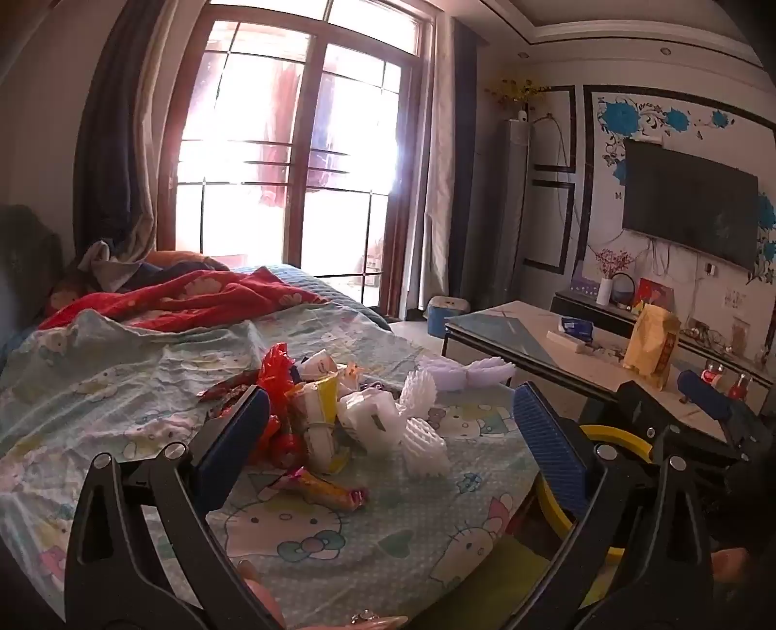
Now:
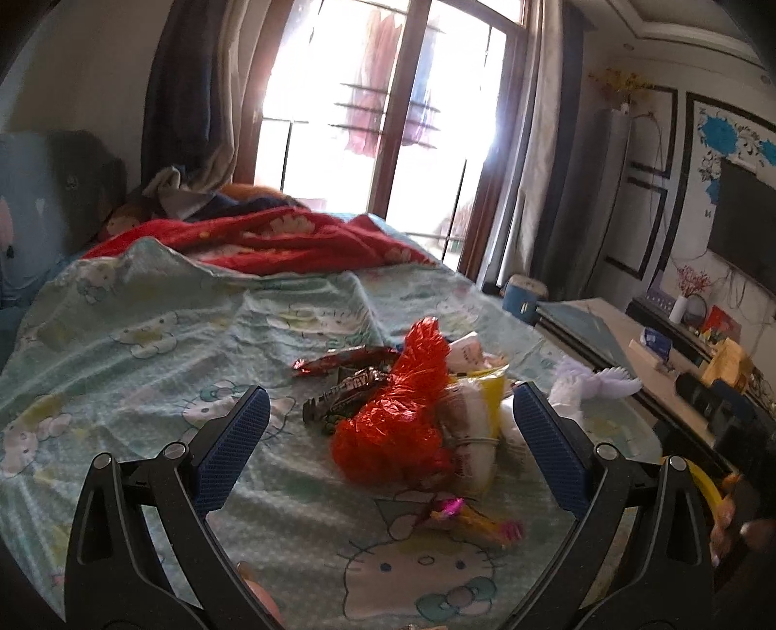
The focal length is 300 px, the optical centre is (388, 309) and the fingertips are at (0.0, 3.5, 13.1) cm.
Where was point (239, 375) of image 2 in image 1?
[161, 405]
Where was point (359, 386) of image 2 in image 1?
[231, 398]
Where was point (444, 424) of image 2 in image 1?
[293, 417]
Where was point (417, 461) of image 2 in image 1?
[272, 444]
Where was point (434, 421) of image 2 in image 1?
[283, 415]
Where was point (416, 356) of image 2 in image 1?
[265, 370]
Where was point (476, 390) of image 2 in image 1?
[313, 389]
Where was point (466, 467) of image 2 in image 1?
[309, 447]
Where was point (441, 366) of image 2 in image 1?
[283, 374]
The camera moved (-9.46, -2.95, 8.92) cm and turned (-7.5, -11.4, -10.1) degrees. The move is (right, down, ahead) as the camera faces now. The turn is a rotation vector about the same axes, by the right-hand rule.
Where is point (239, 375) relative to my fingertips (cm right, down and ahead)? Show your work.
Match in image 1: (161, 405)
Lens distortion: too large to triangulate
Estimated depth: about 25.8 cm
Right of the camera: about -14.4 cm
Down from the camera: about 6.4 cm
Offset = (right, down, depth) - fingertips = (-14.4, 6.4, 25.8) - (0.0, 3.5, 13.1) = (-14.4, 2.9, 12.7) cm
Is that point where the fingertips would close? no
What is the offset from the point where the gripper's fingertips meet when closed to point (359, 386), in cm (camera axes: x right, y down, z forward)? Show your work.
Match in image 1: (231, 398)
Lens distortion: too large to triangulate
Estimated depth: about 22.8 cm
Right of the camera: about -2.3 cm
Down from the camera: about 6.1 cm
Offset = (right, down, depth) - fingertips = (-2.3, 6.1, 22.8) - (0.0, 3.5, 13.1) = (-2.3, 2.6, 9.7) cm
Is that point where the fingertips would close? no
